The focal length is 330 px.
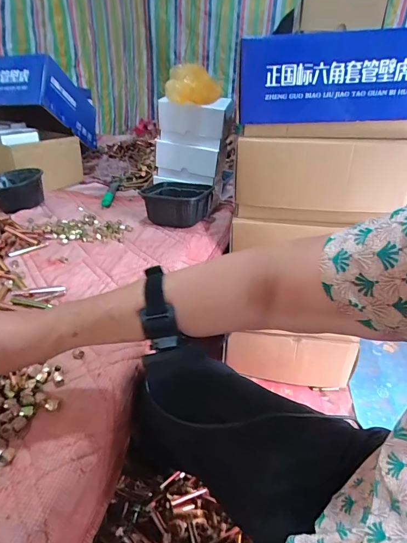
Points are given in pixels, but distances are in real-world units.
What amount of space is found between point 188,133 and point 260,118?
8.12 inches

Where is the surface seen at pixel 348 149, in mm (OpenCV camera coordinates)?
(305, -257, 708)

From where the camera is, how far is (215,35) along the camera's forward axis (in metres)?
2.216

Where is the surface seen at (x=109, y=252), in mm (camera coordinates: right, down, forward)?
(-201, -39, 719)

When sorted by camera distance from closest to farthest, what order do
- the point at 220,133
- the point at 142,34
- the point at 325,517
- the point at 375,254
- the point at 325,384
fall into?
1. the point at 375,254
2. the point at 325,517
3. the point at 220,133
4. the point at 325,384
5. the point at 142,34

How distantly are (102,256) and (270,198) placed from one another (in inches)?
15.56

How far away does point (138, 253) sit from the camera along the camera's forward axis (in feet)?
2.374

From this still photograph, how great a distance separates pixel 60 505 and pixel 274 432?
0.776 feet

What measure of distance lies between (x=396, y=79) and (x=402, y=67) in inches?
0.89

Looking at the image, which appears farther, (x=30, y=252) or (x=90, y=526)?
(x=30, y=252)

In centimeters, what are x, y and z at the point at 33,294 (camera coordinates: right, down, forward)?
(-28.7, 4.0, 56.8)

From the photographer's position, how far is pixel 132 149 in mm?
1558

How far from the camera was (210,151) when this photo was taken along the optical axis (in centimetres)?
88.6

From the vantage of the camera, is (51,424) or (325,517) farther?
(51,424)

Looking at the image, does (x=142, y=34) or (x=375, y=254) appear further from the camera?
(x=142, y=34)

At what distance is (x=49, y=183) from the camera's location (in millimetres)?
1074

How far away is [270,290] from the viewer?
0.331 m

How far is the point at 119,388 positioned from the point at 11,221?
557 millimetres

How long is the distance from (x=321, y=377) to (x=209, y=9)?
2.322 meters

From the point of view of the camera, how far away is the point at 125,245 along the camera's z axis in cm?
75.0

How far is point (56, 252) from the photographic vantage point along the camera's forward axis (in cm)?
71.9

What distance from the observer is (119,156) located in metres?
1.551

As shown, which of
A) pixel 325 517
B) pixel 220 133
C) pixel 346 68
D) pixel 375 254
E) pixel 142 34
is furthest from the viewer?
pixel 142 34
